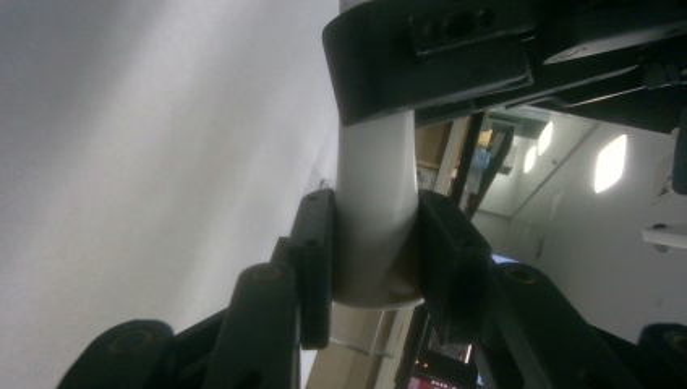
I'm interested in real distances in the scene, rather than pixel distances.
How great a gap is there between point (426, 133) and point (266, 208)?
4.957 ft

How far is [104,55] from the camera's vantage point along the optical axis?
10.9cm

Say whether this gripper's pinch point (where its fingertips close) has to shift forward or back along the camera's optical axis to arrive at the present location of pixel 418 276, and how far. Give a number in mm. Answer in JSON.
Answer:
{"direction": "back", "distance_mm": 31}

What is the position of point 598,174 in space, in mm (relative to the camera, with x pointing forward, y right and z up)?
(3058, 2237, 177)

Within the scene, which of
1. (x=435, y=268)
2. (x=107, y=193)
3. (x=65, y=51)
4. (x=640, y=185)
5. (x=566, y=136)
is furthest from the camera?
(x=566, y=136)

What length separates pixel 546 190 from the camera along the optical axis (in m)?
3.67

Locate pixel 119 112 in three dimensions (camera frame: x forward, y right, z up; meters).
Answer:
(0.118, -0.075, 0.028)

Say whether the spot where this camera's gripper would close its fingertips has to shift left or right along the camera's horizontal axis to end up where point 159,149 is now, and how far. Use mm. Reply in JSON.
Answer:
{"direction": "left", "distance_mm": 81}

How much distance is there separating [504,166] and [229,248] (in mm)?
4148

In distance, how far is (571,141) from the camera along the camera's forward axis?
143.54 inches

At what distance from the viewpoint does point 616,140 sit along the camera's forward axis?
2.95 m

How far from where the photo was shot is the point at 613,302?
2612mm

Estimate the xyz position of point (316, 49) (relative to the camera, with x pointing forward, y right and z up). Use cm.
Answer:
(24.2, -1.8, 10.0)

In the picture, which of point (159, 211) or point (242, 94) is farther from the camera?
point (242, 94)

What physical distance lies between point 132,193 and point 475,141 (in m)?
1.16

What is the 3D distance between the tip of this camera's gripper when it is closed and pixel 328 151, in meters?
0.21

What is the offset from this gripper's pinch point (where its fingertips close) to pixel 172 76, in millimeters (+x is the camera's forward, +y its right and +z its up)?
(23, -74, 52)

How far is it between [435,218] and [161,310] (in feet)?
0.47

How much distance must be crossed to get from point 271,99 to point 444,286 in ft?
0.54

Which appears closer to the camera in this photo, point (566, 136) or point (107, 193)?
point (107, 193)

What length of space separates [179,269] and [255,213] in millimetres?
63

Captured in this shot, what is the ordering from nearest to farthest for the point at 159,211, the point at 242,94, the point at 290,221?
the point at 159,211 → the point at 242,94 → the point at 290,221

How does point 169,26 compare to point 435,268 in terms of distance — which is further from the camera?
point 169,26

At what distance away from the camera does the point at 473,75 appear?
0.204ft

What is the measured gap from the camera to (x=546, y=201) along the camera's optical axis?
12.039ft

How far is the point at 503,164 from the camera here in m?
3.89

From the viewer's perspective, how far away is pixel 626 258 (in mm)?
2589
